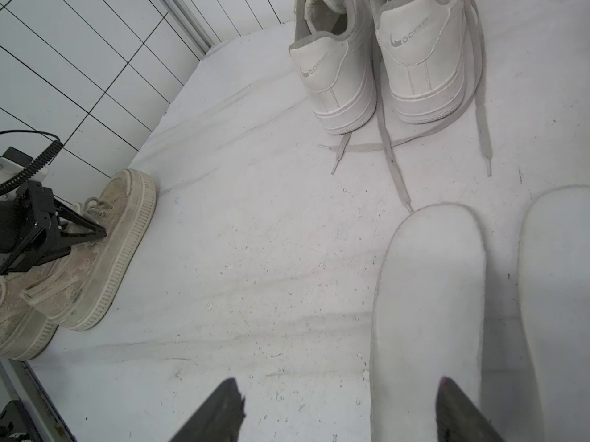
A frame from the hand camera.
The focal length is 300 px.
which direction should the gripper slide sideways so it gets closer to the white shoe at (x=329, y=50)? Left.
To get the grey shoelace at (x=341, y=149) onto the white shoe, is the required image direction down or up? Up.
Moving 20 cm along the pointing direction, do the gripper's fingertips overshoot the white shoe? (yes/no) No.
